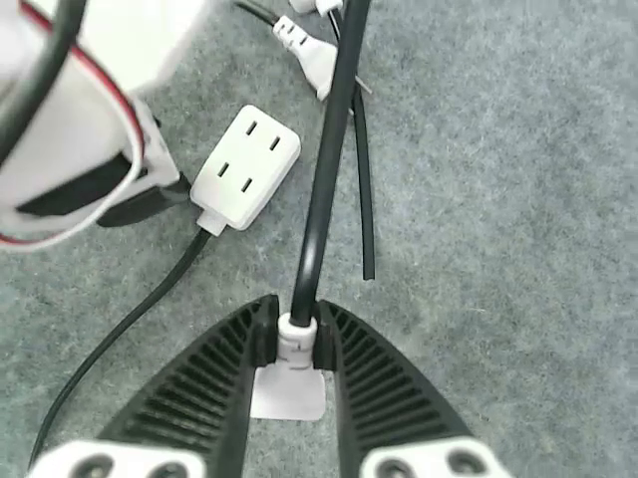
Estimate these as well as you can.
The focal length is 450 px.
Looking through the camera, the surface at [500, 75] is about 9.1 in away.
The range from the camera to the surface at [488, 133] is 9.0 in.
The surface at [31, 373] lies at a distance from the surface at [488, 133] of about 9.6 in.
